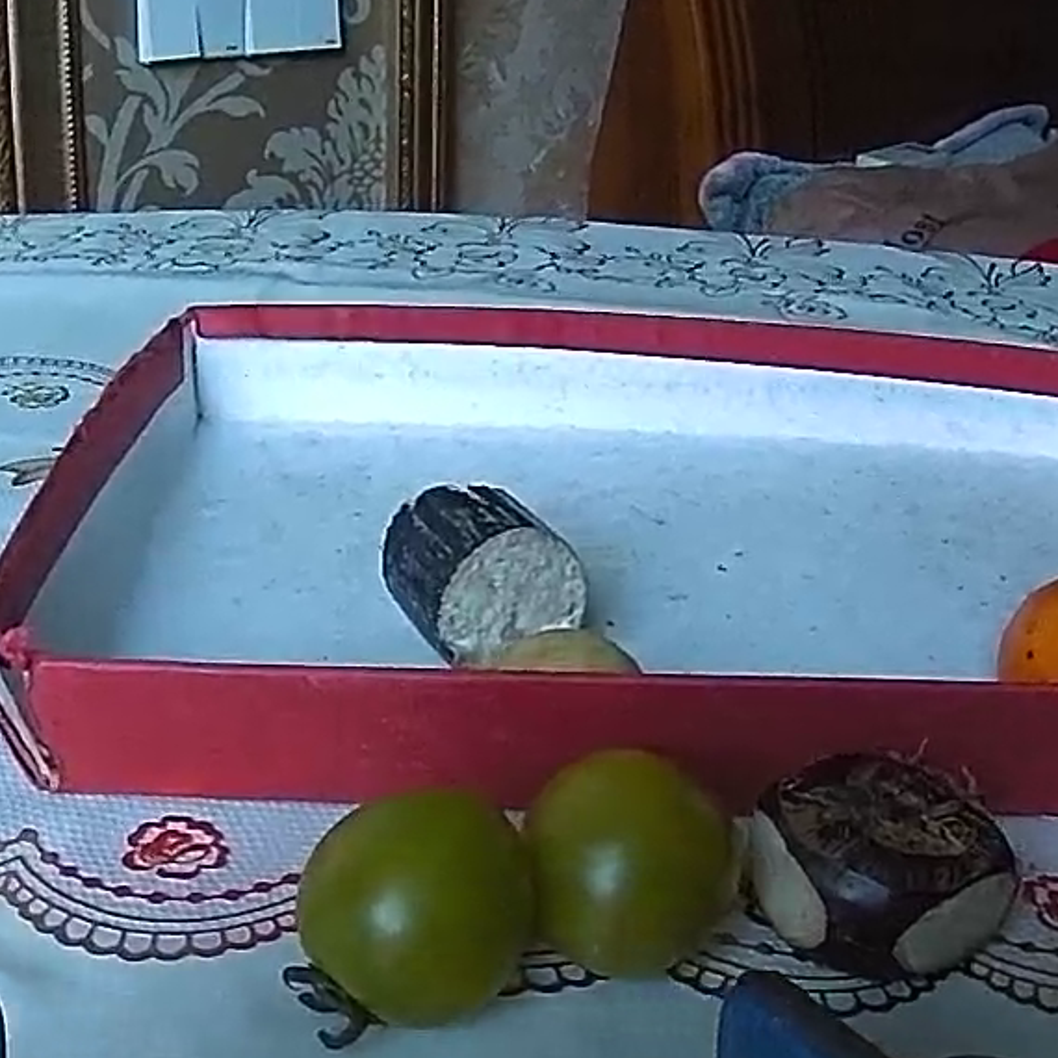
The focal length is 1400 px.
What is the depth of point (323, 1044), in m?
0.195
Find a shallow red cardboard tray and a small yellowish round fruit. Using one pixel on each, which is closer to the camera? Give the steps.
Shallow red cardboard tray: at (218, 728), depth ≈ 23.1 cm
Small yellowish round fruit: at (414, 897), depth ≈ 18.8 cm
Comparison: 18.8 < 23.1
Closer to the camera: small yellowish round fruit
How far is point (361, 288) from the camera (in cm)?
53.8
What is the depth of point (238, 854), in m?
0.235
